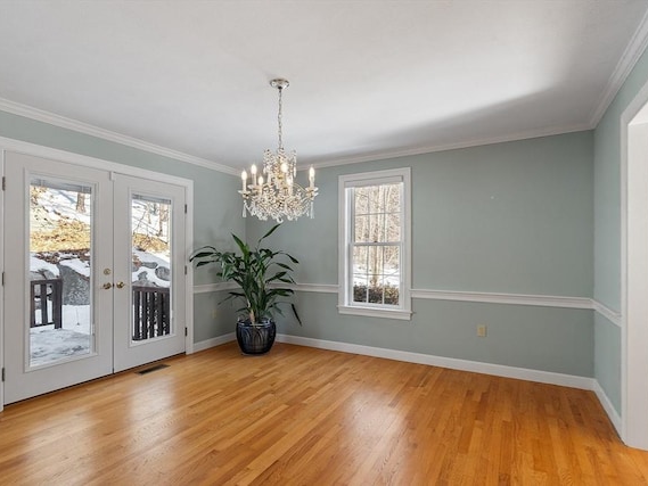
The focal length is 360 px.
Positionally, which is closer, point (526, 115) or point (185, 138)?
point (526, 115)

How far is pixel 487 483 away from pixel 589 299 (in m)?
2.21

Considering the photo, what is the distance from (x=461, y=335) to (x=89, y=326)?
3.77 metres

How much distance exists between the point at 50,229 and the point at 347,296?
3.17 meters

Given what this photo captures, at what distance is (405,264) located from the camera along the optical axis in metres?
4.23

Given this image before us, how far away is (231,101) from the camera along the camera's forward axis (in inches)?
113

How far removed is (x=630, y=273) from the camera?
2.31m

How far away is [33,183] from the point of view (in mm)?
3098

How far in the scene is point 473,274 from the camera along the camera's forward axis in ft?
12.7

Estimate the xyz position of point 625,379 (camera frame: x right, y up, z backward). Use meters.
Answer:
(1.96, -0.89, -2.34)

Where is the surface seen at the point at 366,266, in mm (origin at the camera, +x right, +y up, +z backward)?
(533, -302, -4560)

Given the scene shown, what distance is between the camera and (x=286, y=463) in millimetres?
2151

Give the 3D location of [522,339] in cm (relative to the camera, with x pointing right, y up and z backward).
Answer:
(198, -97, -361)

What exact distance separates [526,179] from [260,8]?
303 cm

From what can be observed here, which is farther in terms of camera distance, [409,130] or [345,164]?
[345,164]

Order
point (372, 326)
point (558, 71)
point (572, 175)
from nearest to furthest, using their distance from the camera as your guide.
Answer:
point (558, 71), point (572, 175), point (372, 326)

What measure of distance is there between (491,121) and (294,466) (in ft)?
10.4

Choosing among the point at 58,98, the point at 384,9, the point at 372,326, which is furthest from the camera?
the point at 372,326

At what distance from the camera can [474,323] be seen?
151 inches

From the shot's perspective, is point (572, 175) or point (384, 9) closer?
point (384, 9)

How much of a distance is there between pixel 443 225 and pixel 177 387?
10.4ft

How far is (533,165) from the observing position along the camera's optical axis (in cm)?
358

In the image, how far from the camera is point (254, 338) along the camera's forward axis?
433 centimetres
